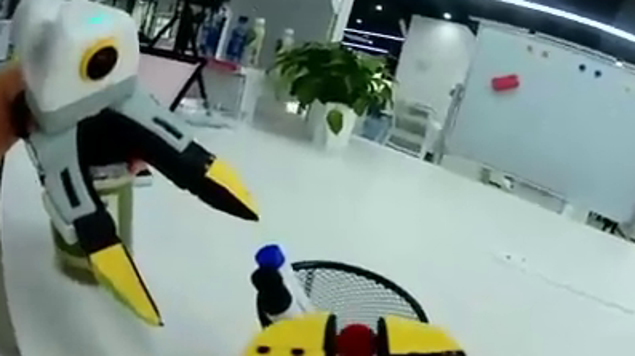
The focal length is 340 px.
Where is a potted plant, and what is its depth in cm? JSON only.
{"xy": [341, 83], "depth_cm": 91.0}
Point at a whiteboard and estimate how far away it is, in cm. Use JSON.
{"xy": [579, 123], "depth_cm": 112.5}
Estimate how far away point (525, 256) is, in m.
0.550
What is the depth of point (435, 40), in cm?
499.5
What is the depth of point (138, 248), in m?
0.273
